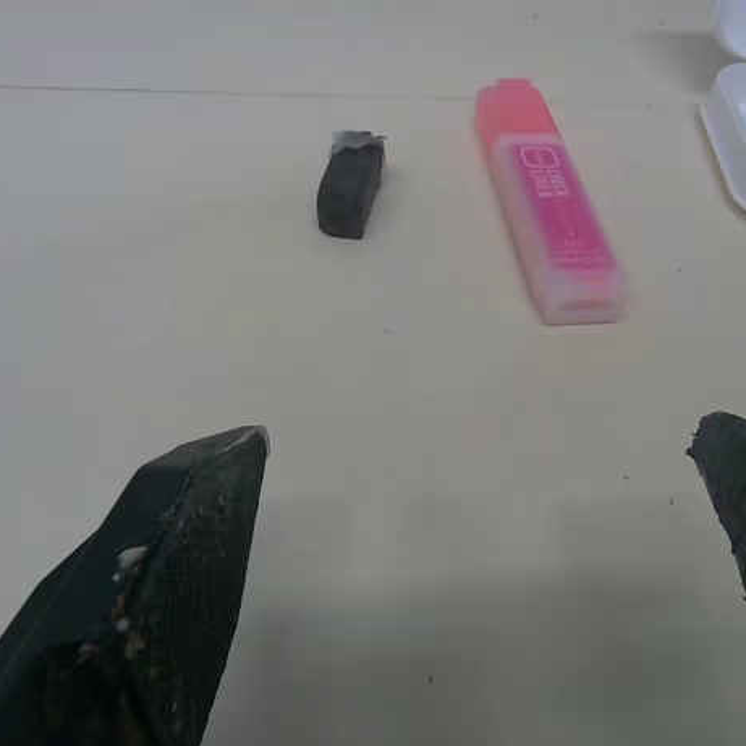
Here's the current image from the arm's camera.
Query: To pick up the highlighter at (552,201), how wide is it across?
Result: 3 centimetres or so.
Query: How much distance separates the camera from the highlighter at (552,201)?
Result: 19 centimetres from the camera.
